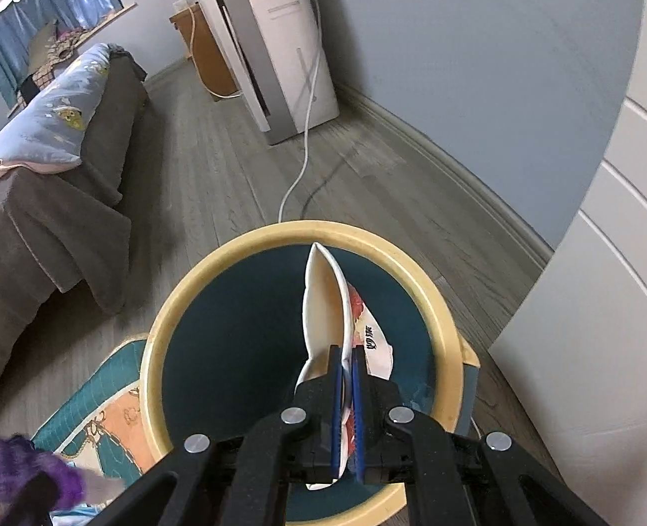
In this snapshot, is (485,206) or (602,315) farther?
(485,206)

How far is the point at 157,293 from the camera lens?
2.136 feet

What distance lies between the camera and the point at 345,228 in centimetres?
25.7

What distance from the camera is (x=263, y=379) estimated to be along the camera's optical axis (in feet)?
1.26

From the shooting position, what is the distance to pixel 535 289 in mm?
235

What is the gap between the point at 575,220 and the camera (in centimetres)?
15.6

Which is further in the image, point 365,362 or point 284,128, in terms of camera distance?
point 284,128

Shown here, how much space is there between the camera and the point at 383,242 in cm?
24.1

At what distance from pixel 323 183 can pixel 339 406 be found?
2.154 ft

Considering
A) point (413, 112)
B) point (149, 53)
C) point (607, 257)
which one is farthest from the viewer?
point (149, 53)

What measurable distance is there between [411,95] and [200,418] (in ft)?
2.15

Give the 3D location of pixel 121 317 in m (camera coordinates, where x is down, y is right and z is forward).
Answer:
(0.127, -0.514, 0.645)

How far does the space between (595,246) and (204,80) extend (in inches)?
58.66

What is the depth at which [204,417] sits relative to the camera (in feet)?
0.85

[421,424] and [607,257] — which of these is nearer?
[421,424]

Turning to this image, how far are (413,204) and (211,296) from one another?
0.46 metres

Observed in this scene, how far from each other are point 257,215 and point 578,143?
63.5cm

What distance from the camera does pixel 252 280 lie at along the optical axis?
296 mm

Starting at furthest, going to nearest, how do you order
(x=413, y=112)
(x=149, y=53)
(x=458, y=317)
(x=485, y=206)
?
(x=149, y=53)
(x=413, y=112)
(x=485, y=206)
(x=458, y=317)

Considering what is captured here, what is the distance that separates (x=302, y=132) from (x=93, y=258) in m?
0.67

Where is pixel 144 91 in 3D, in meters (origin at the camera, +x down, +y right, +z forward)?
(-1.183, -1.241, 1.603)

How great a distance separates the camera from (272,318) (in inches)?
13.32

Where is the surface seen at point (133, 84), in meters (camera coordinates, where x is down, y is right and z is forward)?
(-1.087, -1.163, 1.354)
